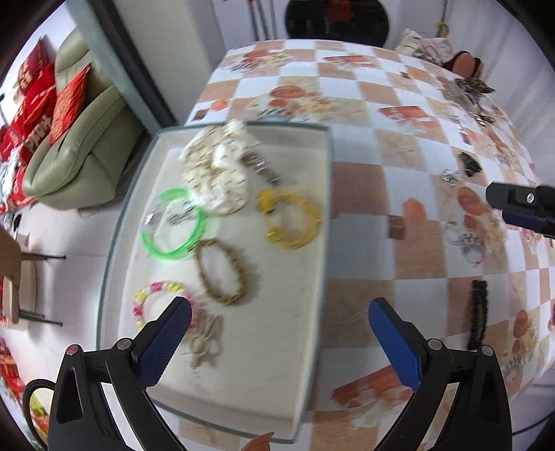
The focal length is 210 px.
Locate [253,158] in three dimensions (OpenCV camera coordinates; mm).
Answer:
(-29, -84, 217)

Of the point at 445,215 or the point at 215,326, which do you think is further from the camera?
the point at 445,215

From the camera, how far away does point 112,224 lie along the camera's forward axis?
879mm

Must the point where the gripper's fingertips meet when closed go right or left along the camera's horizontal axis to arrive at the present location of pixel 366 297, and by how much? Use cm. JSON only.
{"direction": "right", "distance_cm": 7.7}

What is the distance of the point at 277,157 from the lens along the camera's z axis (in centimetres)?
22.5

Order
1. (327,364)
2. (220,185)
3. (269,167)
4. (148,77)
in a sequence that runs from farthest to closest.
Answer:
(148,77), (269,167), (220,185), (327,364)

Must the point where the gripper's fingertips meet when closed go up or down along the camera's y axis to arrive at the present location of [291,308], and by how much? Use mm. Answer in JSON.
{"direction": "down", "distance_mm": 26}

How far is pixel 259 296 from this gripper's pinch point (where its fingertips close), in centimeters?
5.4

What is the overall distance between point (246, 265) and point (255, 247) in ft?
0.06

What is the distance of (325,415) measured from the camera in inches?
5.58

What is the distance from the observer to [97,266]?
0.81 meters

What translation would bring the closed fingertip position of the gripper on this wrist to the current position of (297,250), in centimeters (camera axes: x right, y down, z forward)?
(1.6, -2.3, 6.0)

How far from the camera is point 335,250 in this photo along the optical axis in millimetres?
191

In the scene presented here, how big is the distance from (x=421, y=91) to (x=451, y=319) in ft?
1.27

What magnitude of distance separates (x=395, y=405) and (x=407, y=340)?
15.1cm

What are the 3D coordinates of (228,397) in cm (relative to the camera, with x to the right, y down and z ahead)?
(-4.7, 14.6, 15.1)

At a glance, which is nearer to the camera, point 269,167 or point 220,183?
point 220,183

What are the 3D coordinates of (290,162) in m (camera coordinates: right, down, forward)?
(0.012, -0.081, 0.222)

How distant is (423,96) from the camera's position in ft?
0.85

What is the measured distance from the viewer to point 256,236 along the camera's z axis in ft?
0.64

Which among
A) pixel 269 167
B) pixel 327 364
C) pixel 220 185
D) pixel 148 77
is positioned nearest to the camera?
pixel 327 364

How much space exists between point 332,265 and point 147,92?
3.252 feet

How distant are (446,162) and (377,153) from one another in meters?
0.11

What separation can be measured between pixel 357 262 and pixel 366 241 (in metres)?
0.02

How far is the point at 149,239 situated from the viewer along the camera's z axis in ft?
0.64

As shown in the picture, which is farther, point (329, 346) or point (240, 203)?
point (240, 203)

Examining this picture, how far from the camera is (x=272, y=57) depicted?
31.1 centimetres
